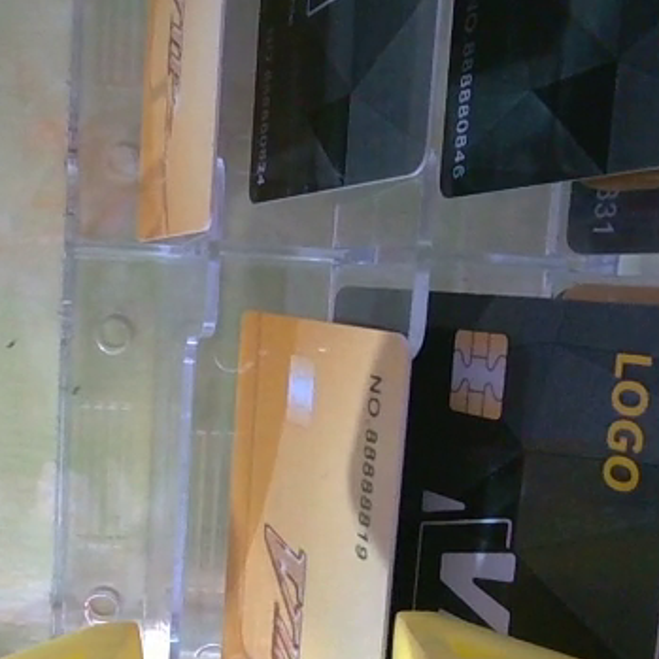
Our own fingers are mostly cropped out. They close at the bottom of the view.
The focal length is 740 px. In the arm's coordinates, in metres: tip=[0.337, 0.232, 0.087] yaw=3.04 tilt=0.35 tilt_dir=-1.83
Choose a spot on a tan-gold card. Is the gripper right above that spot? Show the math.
Tan-gold card: at (306, 533)
Spot straight below the gripper: (255, 562)
Offset right in the image ≈ 0.007 m
Offset up in the image ≈ 0.009 m
Image right, in the arm's axes = (cos(yaw), sin(yaw)) = (cos(3.04), sin(3.04)) = (-0.995, 0.101)
Image up, in the arm's axes = (-sin(yaw), cos(yaw)) = (-0.101, -0.995)
Move = offset right × image right + offset up × image up = 0.007 × (-0.995, 0.101) + 0.009 × (-0.101, -0.995) = (-0.008, -0.008) m
Goal = tip + move = (0.337, 0.232) + (-0.008, -0.008) = (0.329, 0.224) m
Distance to move = √((-0.008)² + (-0.008)²) = 0.011 m
Lined up (within 0.02 m)? 0.011 < 0.02, so yes
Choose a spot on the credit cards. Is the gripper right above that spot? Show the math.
Credit cards: at (552, 476)
Spot straight below the gripper: (255, 562)
Offset right in the image ≈ 0.034 m
Offset up in the image ≈ 0.023 m
Image right, in the arm's axes = (cos(yaw), sin(yaw)) = (cos(3.04), sin(3.04)) = (-0.995, 0.101)
Image up, in the arm's axes = (-sin(yaw), cos(yaw)) = (-0.101, -0.995)
Move = offset right × image right + offset up × image up = 0.034 × (-0.995, 0.101) + 0.023 × (-0.101, -0.995) = (-0.036, -0.019) m
Goal = tip + move = (0.337, 0.232) + (-0.036, -0.019) = (0.301, 0.213) m
Distance to move = √((-0.036)² + (-0.019)²) = 0.041 m
Lined up (within 0.02 m)? 0.041 ≥ 0.02, so no
